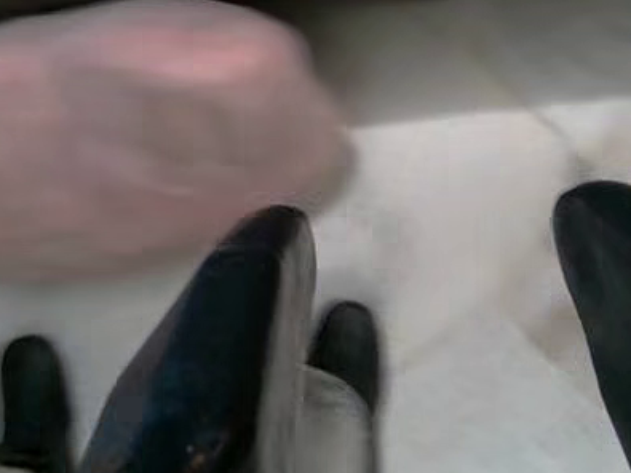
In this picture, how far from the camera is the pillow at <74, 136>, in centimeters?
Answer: Roughly 35.1 centimeters.
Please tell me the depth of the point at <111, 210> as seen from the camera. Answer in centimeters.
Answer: That's 39.8 centimeters.
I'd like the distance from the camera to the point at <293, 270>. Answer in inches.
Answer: It's roughly 3.2 inches from the lens.
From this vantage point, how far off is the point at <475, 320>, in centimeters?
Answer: Estimated at 64.0 centimeters.
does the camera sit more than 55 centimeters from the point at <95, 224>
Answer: no
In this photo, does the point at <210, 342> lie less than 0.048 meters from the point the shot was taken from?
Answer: no
